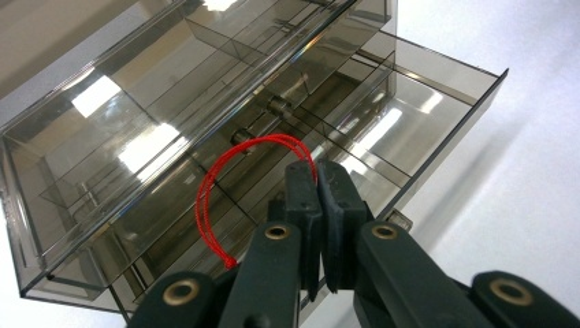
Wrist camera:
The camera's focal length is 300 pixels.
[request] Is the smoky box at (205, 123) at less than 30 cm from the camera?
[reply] Yep
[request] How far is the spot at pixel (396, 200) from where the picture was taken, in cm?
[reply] ~13.8 cm
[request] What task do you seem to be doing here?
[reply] You seem to be moving a red cord loop into or out of a compartmented box.
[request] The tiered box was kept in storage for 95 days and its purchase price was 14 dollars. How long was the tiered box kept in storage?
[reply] 95 days
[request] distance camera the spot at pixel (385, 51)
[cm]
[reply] ~20.2 cm
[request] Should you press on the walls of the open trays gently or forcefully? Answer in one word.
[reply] Gently
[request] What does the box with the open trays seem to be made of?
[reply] It seems to be made of tinted, see-through plastic.
